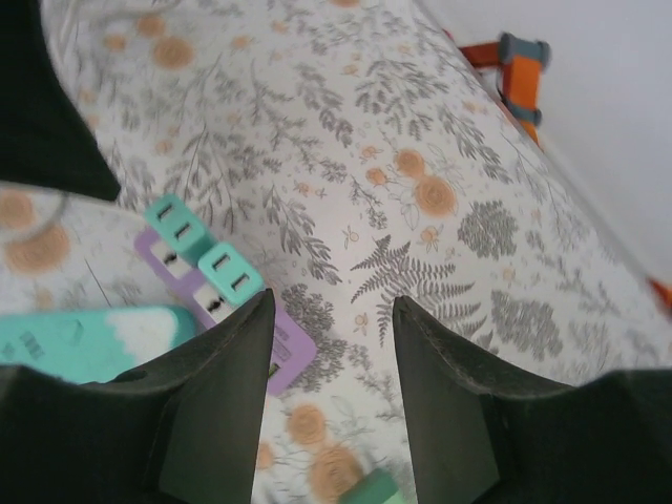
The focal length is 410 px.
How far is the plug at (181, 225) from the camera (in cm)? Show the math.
Actual span ≈ 2.5 cm
Edge pixels: (165, 242), (193, 214)
Apparent span = sqrt((193 - 165)^2 + (242 - 214)^2) = 40 px
Distance from the camera = focal length * actual span / apparent span = 410 * 2.5 / 40 = 25.6 cm
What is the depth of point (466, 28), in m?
0.47
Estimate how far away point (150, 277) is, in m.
0.33
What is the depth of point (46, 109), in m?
0.19
